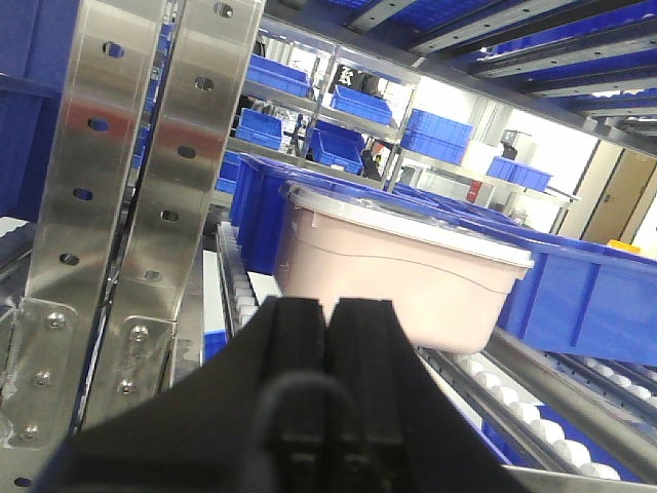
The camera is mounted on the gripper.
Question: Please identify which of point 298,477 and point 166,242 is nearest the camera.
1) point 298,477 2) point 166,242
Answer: 1

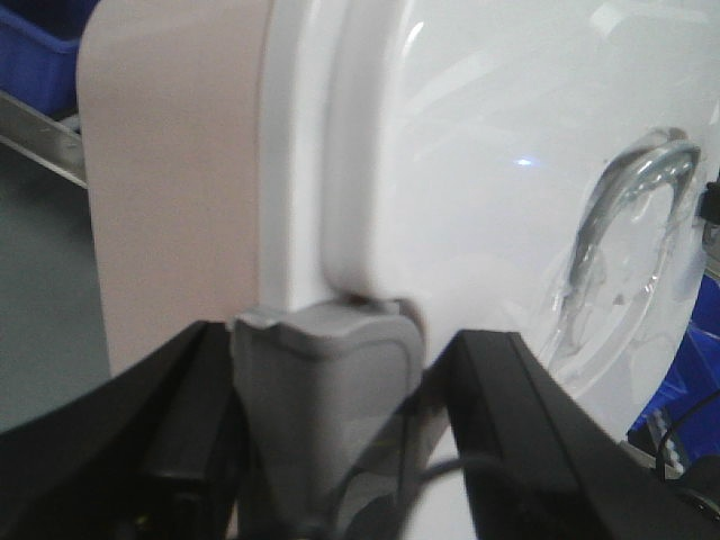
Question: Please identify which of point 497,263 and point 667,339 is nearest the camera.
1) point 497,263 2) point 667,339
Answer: 1

